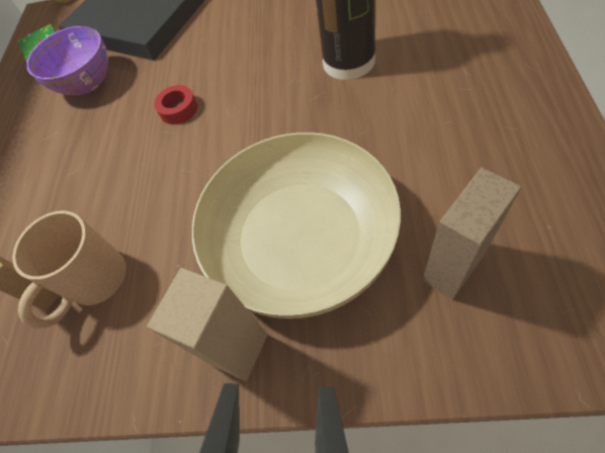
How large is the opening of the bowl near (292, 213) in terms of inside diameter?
19.3 centimeters

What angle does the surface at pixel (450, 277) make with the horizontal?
90°

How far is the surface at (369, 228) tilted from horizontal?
27°

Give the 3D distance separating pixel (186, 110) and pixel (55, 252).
23.0 centimeters

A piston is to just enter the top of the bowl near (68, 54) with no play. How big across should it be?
10.2 centimeters

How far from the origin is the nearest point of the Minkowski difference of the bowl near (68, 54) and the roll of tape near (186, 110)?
9.6 centimeters

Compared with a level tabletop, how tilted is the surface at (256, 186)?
30°

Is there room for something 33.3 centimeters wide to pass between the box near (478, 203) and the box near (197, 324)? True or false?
false

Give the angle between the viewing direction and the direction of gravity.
30°

